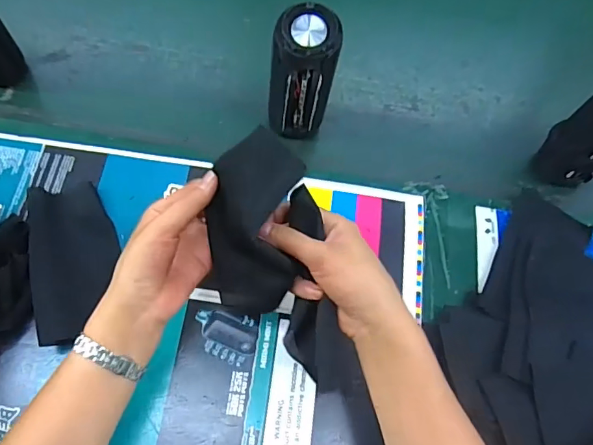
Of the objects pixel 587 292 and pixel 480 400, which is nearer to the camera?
pixel 480 400

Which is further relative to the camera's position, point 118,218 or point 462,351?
point 118,218

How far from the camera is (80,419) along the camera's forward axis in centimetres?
31.8

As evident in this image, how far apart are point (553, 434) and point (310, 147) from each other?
0.375m

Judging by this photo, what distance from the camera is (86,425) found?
322 millimetres

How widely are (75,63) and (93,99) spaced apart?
55 mm

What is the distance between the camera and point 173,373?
16.30 inches

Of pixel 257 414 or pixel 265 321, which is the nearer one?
pixel 257 414

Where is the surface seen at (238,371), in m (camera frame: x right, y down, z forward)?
(-0.055, 0.139, 0.419)

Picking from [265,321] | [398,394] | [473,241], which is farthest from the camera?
[473,241]

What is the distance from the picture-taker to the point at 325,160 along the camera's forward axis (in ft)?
1.859

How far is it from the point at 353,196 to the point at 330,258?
17.7 cm

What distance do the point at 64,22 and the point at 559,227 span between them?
62.5cm

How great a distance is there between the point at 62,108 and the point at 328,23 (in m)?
0.325

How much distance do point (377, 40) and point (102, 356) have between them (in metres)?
0.500

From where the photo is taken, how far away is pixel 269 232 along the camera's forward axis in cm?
36.1

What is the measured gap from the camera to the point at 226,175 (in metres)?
0.364

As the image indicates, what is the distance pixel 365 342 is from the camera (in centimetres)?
35.8

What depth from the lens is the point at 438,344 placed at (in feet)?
1.398

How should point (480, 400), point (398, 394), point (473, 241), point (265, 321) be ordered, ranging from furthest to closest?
1. point (473, 241)
2. point (265, 321)
3. point (480, 400)
4. point (398, 394)

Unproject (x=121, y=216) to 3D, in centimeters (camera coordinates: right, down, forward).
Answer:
(-18.4, -0.6, 47.4)

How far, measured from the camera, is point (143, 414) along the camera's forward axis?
0.393 metres

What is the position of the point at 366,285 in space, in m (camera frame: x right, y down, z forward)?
(0.051, 0.048, 0.348)
